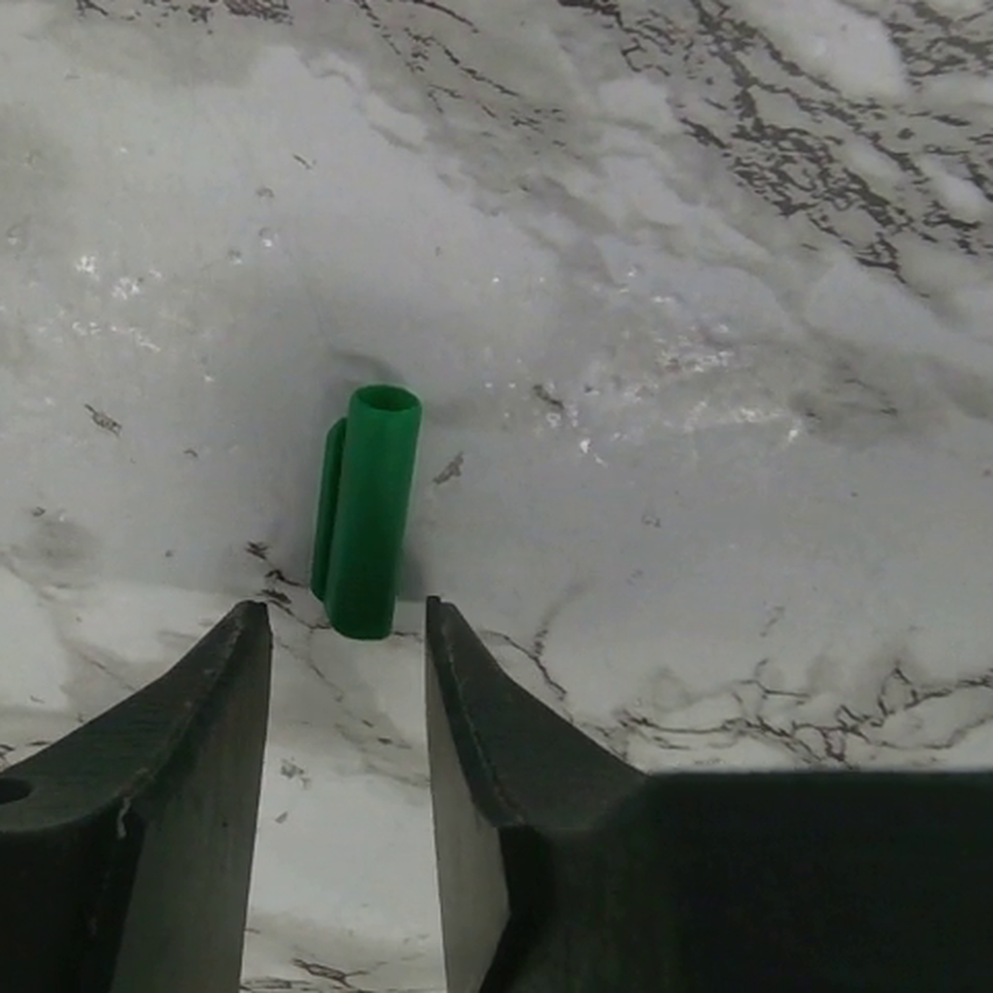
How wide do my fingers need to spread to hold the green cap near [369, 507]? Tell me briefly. The span of the green cap near [369, 507] from edge to edge is 15 mm.
